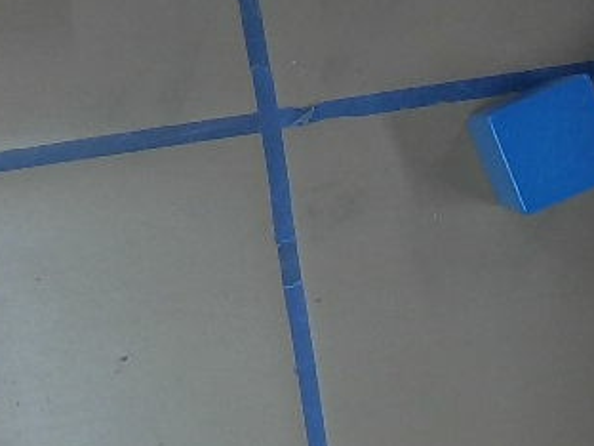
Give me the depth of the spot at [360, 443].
46.7 cm
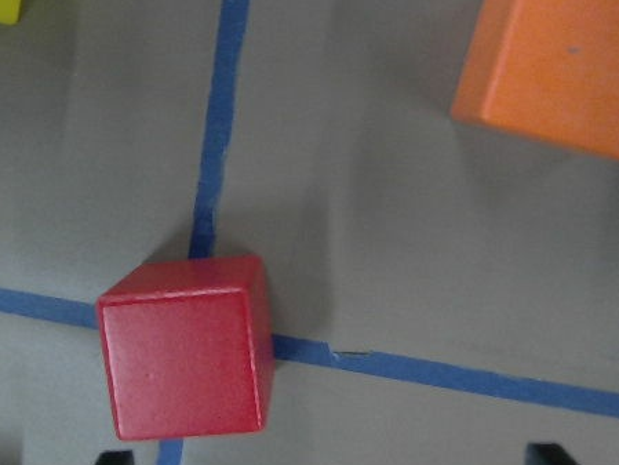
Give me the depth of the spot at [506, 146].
23.4 cm
